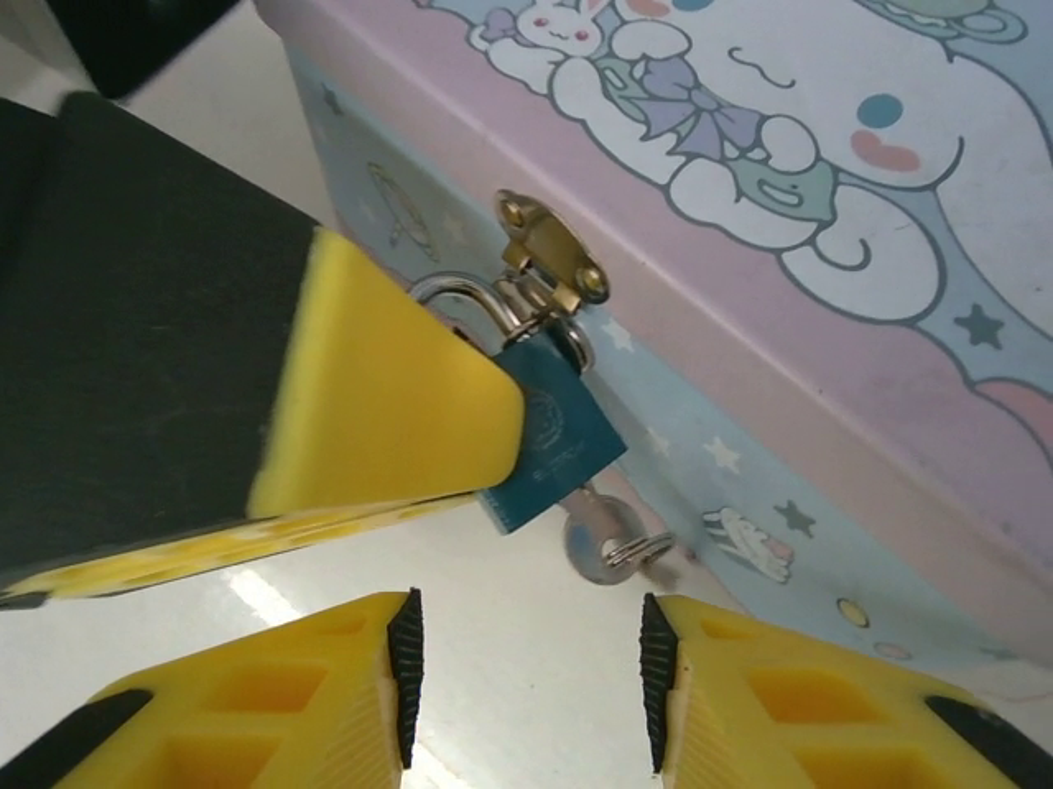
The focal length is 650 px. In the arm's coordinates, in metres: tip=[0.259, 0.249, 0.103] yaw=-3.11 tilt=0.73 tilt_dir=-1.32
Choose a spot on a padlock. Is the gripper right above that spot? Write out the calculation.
Padlock: pixel (556, 441)
Spot straight below the gripper: (592, 592)
Offset right in the image ≈ 0.004 m
Offset up in the image ≈ 0.027 m
Image right, in the arm's axes = (cos(yaw), sin(yaw)) = (cos(-3.11), sin(-3.11)) = (-1.000, -0.032)
Image up, in the arm's axes = (-sin(yaw), cos(yaw)) = (0.032, -1.000)
Move = offset right × image right + offset up × image up = 0.004 × (-1.000, -0.032) + 0.027 × (0.032, -1.000) = (-0.003, -0.027) m
Goal = tip + move = (0.259, 0.249) + (-0.003, -0.027) = (0.256, 0.222) m
Length of the move = √((-0.003)² + (-0.027)²) = 0.027 m
Lined up (within 0.02 m)? 0.027 ≥ 0.02, so no
